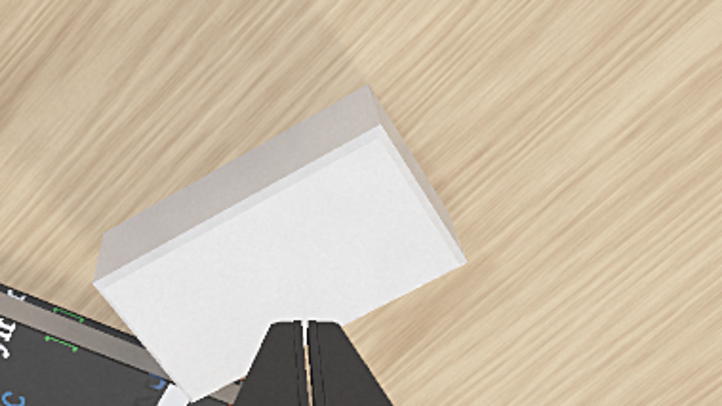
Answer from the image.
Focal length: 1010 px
Depth-wise, along the approach, the block lies in front of the fingers by 1.7 cm.
For the TCP to aim directly at the block, the required in-plane correction is 0.4 cm to the left and 0.8 cm up.
Point x=197, y=183 lies ahead of the gripper tips, along the gripper axis, by 3.5 cm.
